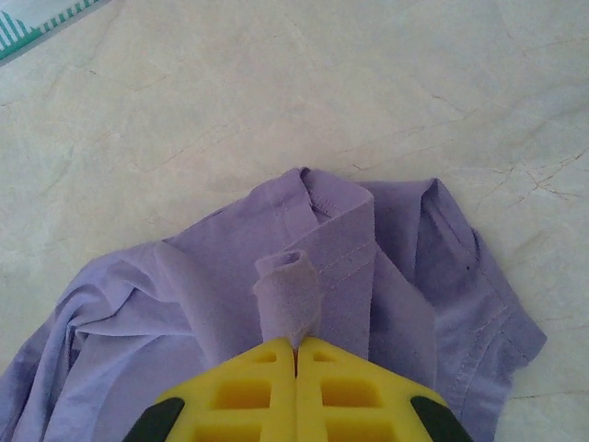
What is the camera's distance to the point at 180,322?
23.4 centimetres

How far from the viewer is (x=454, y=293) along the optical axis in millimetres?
170

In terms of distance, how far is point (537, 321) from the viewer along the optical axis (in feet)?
0.54

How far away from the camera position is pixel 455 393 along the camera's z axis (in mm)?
169

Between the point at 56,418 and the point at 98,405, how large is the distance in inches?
1.18

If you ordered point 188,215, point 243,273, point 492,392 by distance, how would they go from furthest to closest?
point 188,215 > point 243,273 > point 492,392

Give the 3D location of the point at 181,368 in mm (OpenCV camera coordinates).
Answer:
(-72, 98, 240)

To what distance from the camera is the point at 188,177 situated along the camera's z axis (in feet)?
0.84

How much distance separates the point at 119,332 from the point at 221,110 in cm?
17.1

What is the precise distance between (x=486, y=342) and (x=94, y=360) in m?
0.26

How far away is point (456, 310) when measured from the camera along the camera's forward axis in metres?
0.17

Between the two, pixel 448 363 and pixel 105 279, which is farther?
pixel 105 279

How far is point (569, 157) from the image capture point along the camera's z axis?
0.16 metres

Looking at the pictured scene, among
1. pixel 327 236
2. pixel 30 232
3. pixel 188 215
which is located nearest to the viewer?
pixel 327 236

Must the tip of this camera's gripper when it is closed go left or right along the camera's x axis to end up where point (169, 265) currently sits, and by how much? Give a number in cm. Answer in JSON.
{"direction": "left", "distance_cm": 7.8}

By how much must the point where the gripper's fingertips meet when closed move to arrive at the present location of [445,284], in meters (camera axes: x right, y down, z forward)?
(0.073, -0.005, 0.080)

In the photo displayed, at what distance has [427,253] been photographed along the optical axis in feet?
0.58

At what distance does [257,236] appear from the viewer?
8.45 inches

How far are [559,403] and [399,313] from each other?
7.9 cm

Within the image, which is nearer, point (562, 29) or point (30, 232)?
point (562, 29)

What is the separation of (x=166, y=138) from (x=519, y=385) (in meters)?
0.26

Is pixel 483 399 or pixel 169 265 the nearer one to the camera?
pixel 483 399

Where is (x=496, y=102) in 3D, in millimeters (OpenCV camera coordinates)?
(102, -59, 177)

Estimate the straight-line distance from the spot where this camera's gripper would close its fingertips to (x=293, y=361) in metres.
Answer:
0.02

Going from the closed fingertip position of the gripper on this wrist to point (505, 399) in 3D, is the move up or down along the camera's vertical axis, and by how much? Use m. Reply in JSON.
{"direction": "down", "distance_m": 0.046}

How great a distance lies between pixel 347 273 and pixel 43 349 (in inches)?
10.87

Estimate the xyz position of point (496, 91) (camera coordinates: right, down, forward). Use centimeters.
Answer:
(10.2, -6.5, 17.7)
